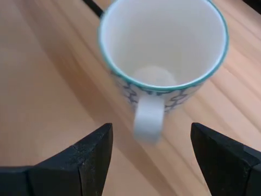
Which one's nearer, the spot at pixel (x=96, y=38) or the spot at pixel (x=139, y=188)? Reply in plain English. The spot at pixel (x=139, y=188), by the look of it.
Depth reading at the spot at pixel (x=119, y=153) in m? Reply in plain English. Depth: 0.195 m.
Say the depth of the spot at pixel (x=13, y=62). [m] Reply in plain English. About 0.243 m from the camera.
I need to know which is nearer the camera, the spot at pixel (x=149, y=147) or the spot at pixel (x=35, y=80). Reply in plain English. The spot at pixel (x=149, y=147), I think.
What depth does the camera see the spot at pixel (x=235, y=186) at in m? Reply in plain English. Somewhere near 0.065 m.
Distance of the spot at pixel (x=139, y=188) relative to the spot at pixel (x=13, y=62) in m? Reply in plain English. Roughly 0.227 m.
Straight-line distance, the spot at pixel (x=96, y=38) to the spot at pixel (x=35, y=80) in m? Reply in plain English. 0.098 m
